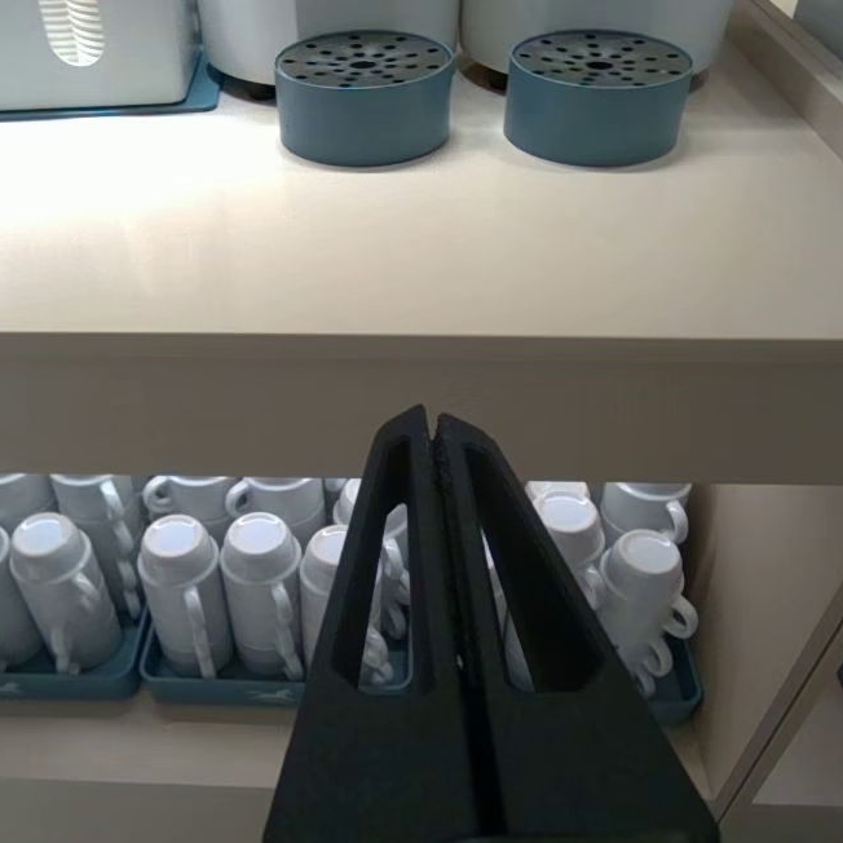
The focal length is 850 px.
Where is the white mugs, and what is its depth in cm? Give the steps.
Position in the image: (48, 581)
Opposite edges: (27, 607), (102, 572)
Size in pixels = √((102 - 27)² + (607 - 572)²) = 83 px
Physical size ≈ 7.4 cm
Depth = focal length × physical size / size in pixels = 850 × 7.4 / 83 = 75.8 cm
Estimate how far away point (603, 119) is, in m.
0.532
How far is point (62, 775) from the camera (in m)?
0.790
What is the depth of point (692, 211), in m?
0.501
